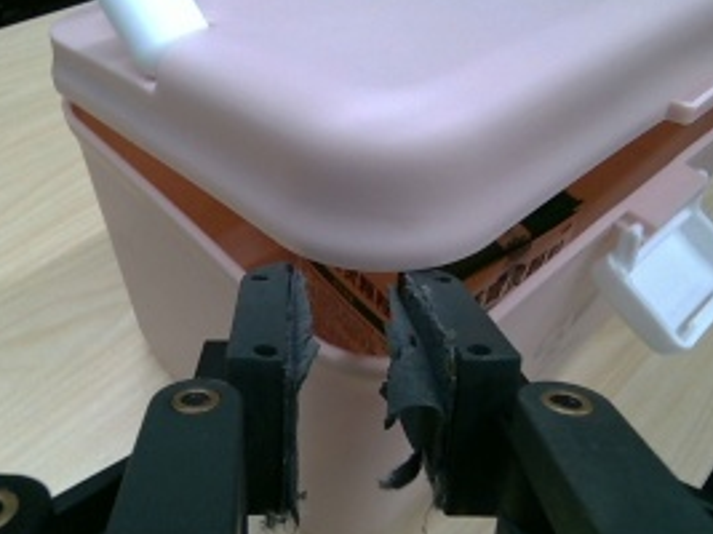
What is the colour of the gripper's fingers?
Black or dark grey

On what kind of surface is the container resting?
A light, wood-grained surface

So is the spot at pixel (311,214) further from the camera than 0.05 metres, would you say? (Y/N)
Y.

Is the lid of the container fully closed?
No, the lid is slightly raised, leaving a gap through which the contents are visible.

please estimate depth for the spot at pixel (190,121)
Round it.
Approximately 0.12 metres.

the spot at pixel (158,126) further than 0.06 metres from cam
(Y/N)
Y.

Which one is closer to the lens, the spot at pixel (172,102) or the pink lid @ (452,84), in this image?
The pink lid @ (452,84).

